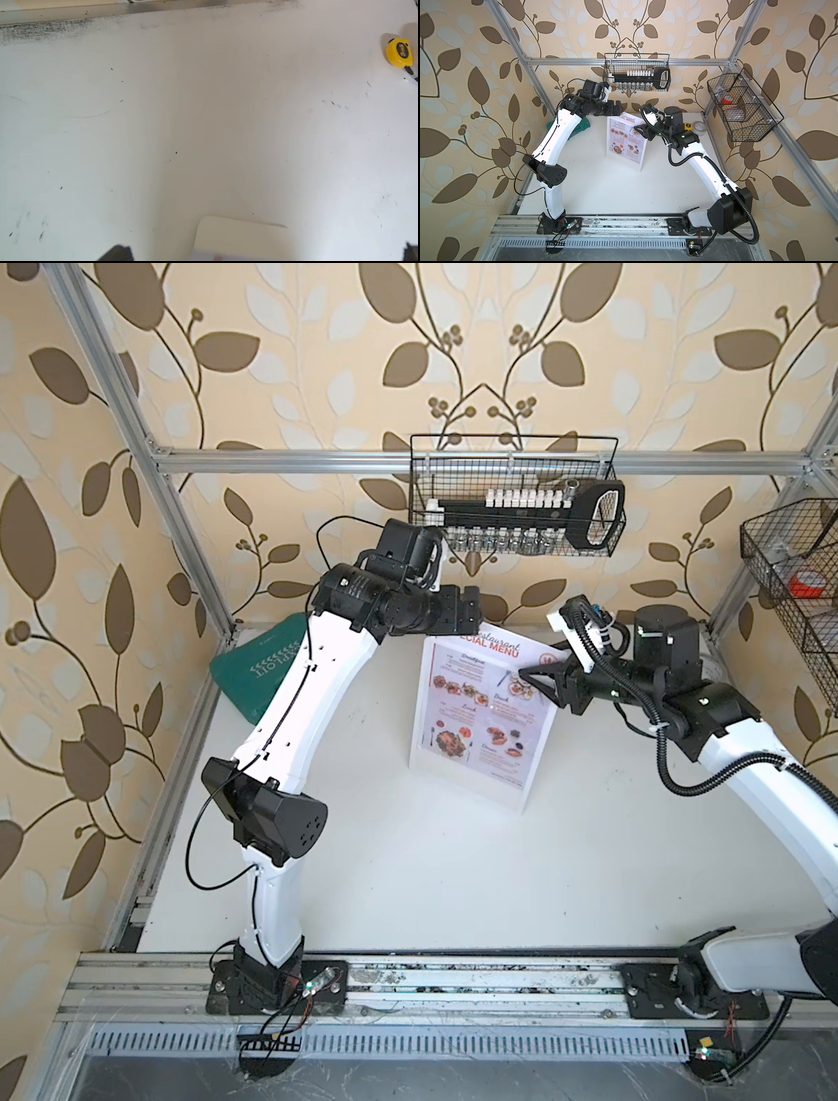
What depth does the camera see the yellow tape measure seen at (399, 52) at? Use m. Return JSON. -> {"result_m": 0.495}
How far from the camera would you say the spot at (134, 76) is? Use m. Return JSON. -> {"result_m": 0.452}
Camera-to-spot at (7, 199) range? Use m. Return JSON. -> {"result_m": 0.406}
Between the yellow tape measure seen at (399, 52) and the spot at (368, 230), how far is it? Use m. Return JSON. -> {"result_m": 0.340}
